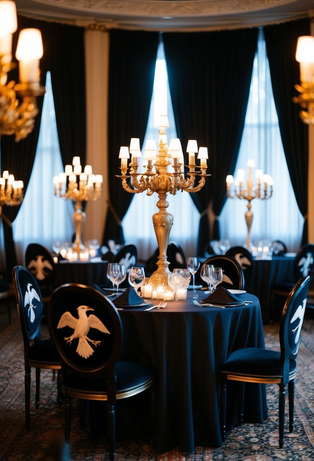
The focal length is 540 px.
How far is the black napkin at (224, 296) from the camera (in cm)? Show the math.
Edges: (201, 299), (243, 303)
True size ≈ 27.6 cm
Size in the image = sqrt((243 - 201)^2 + (303 - 299)^2) = 42 px
Depth = focal length * true size / size in the image = 540 * 27.6 / 42 = 354.9 cm
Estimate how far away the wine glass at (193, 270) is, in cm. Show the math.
Edges: (193, 257), (193, 298)
True size ≈ 29.6 cm
Size in the image = 298 - 257 = 41 px
Depth = focal length * true size / size in the image = 540 * 29.6 / 41 = 389.9 cm
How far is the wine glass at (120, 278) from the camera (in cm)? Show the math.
Edges: (121, 264), (117, 296)
True size ≈ 22.2 cm
Size in the image = sqrt((121 - 117)^2 + (296 - 264)^2) = 32 px
Depth = focal length * true size / size in the image = 540 * 22.2 / 32 = 374.6 cm
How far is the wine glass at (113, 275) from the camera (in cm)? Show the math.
Edges: (116, 263), (113, 289)
True size ≈ 18.1 cm
Size in the image = sqrt((116 - 113)^2 + (289 - 263)^2) = 26 px
Depth = focal length * true size / size in the image = 540 * 18.1 / 26 = 375.9 cm
